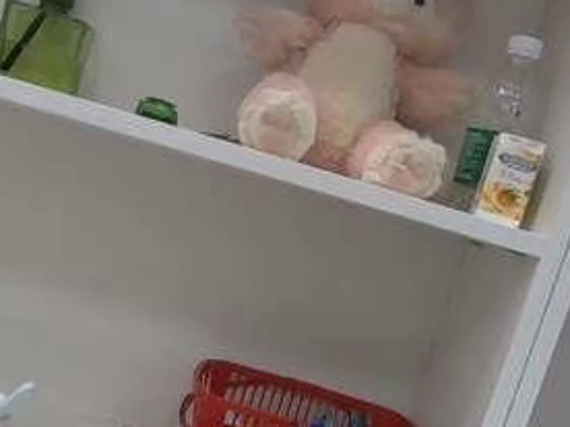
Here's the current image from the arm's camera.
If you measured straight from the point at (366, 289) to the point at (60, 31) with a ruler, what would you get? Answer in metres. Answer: 0.436m
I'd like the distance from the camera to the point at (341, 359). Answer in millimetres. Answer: 933mm
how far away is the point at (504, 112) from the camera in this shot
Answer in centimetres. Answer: 78.7cm
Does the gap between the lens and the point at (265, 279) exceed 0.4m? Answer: yes
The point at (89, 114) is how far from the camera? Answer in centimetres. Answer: 60.8cm
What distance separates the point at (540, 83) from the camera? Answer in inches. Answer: 33.6in
